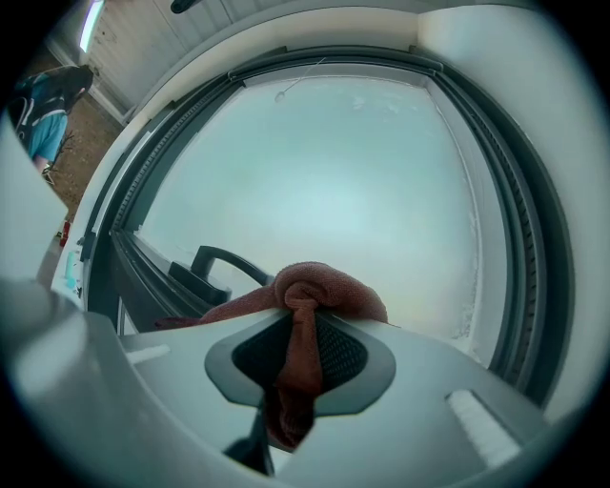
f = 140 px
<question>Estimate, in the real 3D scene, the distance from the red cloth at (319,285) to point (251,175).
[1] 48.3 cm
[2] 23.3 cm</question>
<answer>2</answer>
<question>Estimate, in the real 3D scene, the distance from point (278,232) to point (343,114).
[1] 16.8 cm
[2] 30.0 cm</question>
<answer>2</answer>
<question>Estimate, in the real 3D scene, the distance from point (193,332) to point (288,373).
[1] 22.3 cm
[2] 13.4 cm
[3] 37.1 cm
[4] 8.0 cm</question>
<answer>4</answer>
